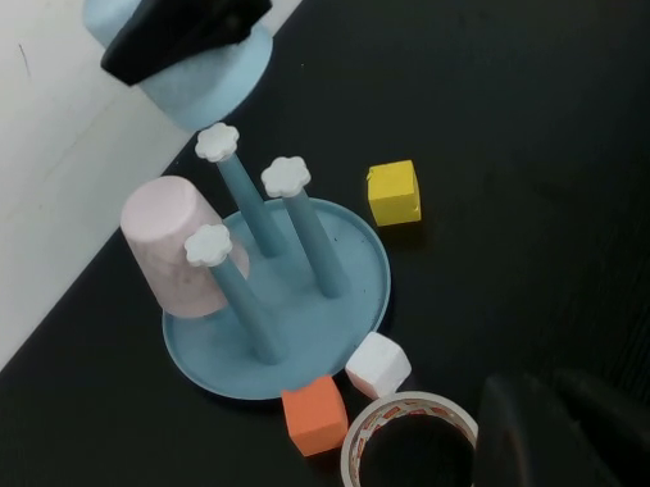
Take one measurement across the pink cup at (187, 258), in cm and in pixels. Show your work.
Physical size: about 10.5 cm
Endpoints: (150, 182), (214, 311)
Size in the image = sqrt((214 - 150)^2 + (311 - 182)^2) = 144 px
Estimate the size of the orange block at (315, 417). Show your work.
Physical size: about 4.4 cm
Endpoints: (305, 387), (326, 450)
Size in the image = sqrt((326 - 305)^2 + (450 - 387)^2) = 66 px
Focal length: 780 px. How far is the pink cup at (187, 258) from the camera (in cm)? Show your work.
Depth = focal length * physical size / size in the image = 780 * 10.5 / 144 = 56.9 cm
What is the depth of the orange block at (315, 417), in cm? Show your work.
Depth = focal length * physical size / size in the image = 780 * 4.4 / 66 = 52.0 cm
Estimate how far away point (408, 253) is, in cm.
62.6
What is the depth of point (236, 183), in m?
0.598
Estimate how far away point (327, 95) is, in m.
0.794
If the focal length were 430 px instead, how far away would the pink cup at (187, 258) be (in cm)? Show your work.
Depth = focal length * physical size / size in the image = 430 * 10.5 / 144 = 31.4 cm
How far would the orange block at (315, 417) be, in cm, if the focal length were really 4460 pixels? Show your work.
Depth = focal length * physical size / size in the image = 4460 * 4.4 / 66 = 297.3 cm
